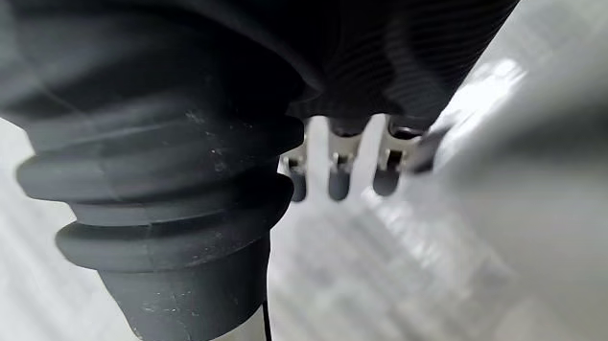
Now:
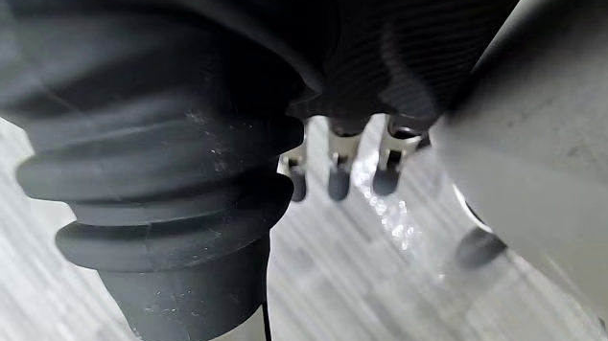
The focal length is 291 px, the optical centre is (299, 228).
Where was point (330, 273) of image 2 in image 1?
[351, 291]
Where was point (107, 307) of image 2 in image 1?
hidden
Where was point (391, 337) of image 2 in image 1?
out of view
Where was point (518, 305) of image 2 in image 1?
[552, 319]
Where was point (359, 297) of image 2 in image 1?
[382, 314]
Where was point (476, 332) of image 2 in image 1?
out of view
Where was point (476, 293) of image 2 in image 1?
[506, 308]
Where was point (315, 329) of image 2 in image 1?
out of view
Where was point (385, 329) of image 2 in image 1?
out of view
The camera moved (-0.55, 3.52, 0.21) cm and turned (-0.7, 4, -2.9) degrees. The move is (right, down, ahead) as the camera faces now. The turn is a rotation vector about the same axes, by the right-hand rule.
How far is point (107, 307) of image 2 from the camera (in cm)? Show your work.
Match in image 1: hidden, so can't triangulate
Depth by eye ≈ 83.1 cm
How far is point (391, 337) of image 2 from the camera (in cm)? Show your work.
Match in image 1: out of view, so can't triangulate
Depth by eye ≈ 64.5 cm
